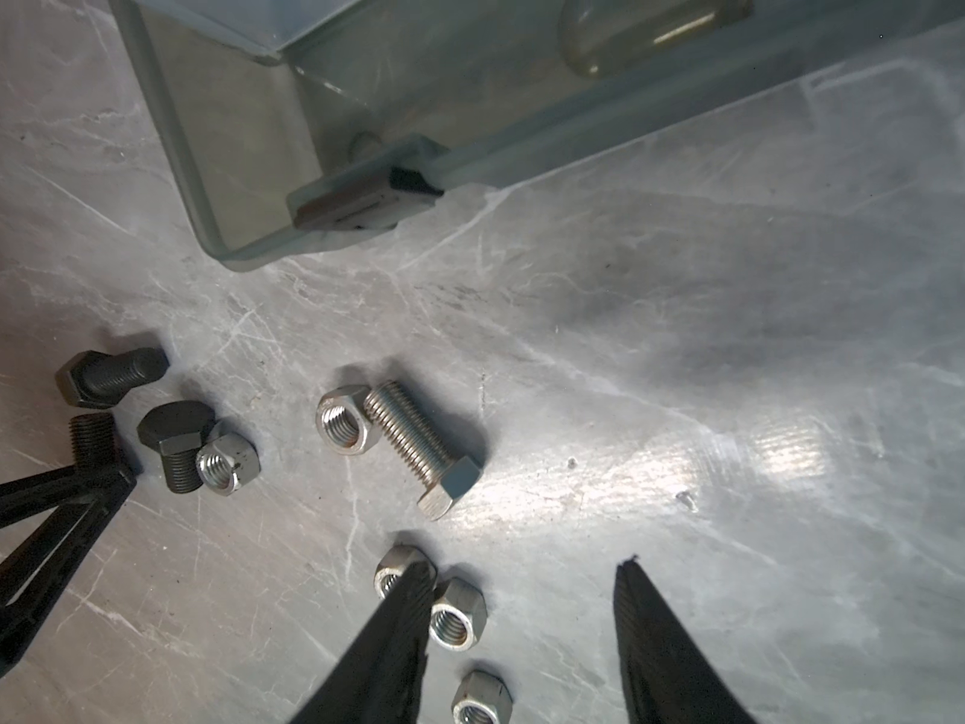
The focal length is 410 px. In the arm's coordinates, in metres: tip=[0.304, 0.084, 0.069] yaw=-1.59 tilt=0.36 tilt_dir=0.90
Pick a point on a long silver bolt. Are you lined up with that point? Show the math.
Long silver bolt: at (449, 473)
Where the gripper would land: (572, 460)
Error right in the image ≈ -0.041 m
Error up in the image ≈ -0.001 m
Image right, in the arm's axes = (cos(yaw), sin(yaw)) = (cos(-1.59), sin(-1.59)) = (-0.019, -1.000)
Image up, in the arm's axes = (-sin(yaw), cos(yaw)) = (1.000, -0.019)
Move = error right · image right + error up · image up = -0.041 · (-0.019, -1.000) + (-0.001) · (1.000, -0.019) = (0.000, 0.041) m
New position = tip + move = (0.304, 0.084) + (0.000, 0.041) = (0.304, 0.125) m
Length of the move = √(0.000² + 0.041²) = 0.041 m
Lined up (within 0.02 m)? 0.041 ≥ 0.02, so no
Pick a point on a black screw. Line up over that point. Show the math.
Black screw: at (175, 426)
Where the gripper would land: (572, 460)
Error right in the image ≈ -0.177 m
Error up in the image ≈ -0.003 m
Image right, in the arm's axes = (cos(yaw), sin(yaw)) = (cos(-1.59), sin(-1.59)) = (-0.019, -1.000)
Image up, in the arm's axes = (-sin(yaw), cos(yaw)) = (1.000, -0.019)
Move = error right · image right + error up · image up = -0.177 · (-0.019, -1.000) + (-0.003) · (1.000, -0.019) = (0.000, 0.177) m
New position = tip + move = (0.304, 0.084) + (0.000, 0.177) = (0.304, 0.261) m
Length of the move = √(0.000² + 0.177²) = 0.177 m
Already lined up (within 0.02 m)? 0.177 ≥ 0.02, so no
